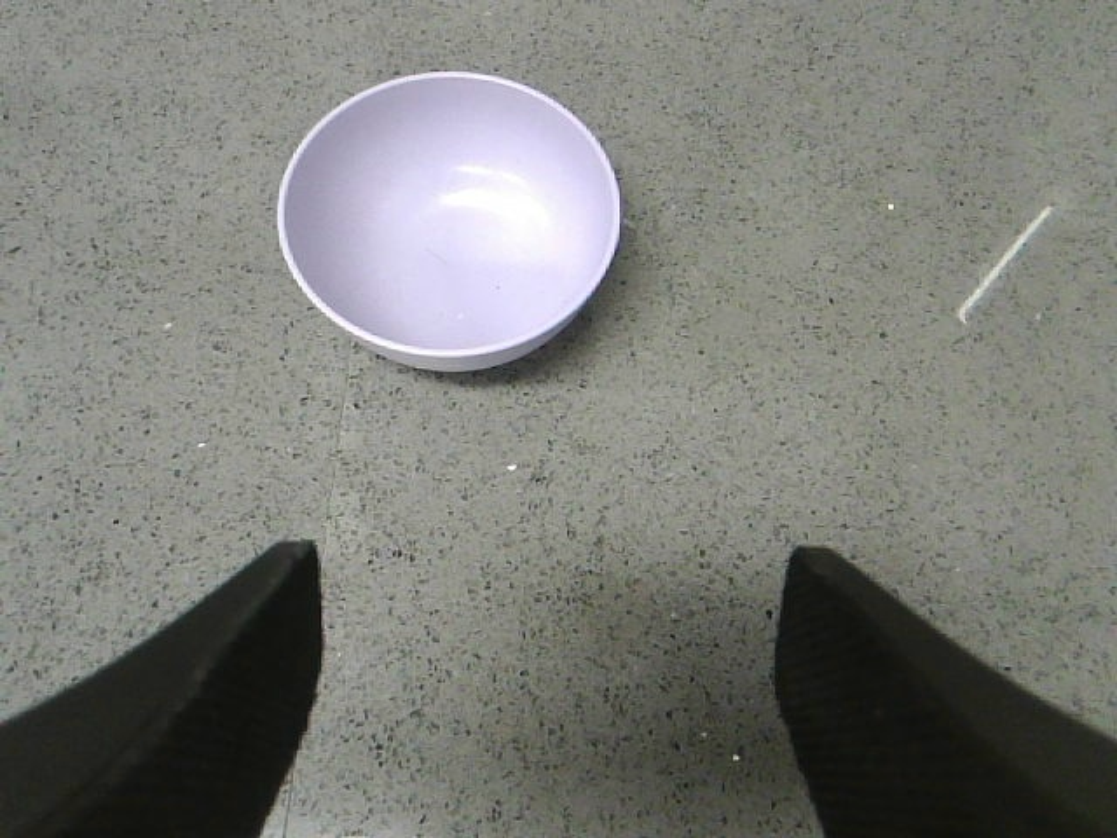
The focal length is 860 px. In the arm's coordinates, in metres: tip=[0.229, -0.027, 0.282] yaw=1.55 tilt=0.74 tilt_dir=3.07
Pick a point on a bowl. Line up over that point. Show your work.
Bowl: pixel (451, 199)
Spot straight below the gripper: (513, 681)
Error right in the image ≈ -0.035 m
Error up in the image ≈ 0.206 m
Image right, in the arm's axes = (cos(yaw), sin(yaw)) = (cos(1.55), sin(1.55)) = (0.021, 1.000)
Image up, in the arm's axes = (-sin(yaw), cos(yaw)) = (-1.000, 0.021)
Move = error right × image right + error up × image up = -0.035 × (0.021, 1.000) + 0.206 × (-1.000, 0.021) = (-0.207, -0.031) m
New position = tip + move = (0.229, -0.027) + (-0.207, -0.031) = (0.022, -0.058) m
Length of the move = √((-0.207)² + (-0.031)²) = 0.209 m
Lined up before the move (within 0.02 m)? 0.209 ≥ 0.02, so no
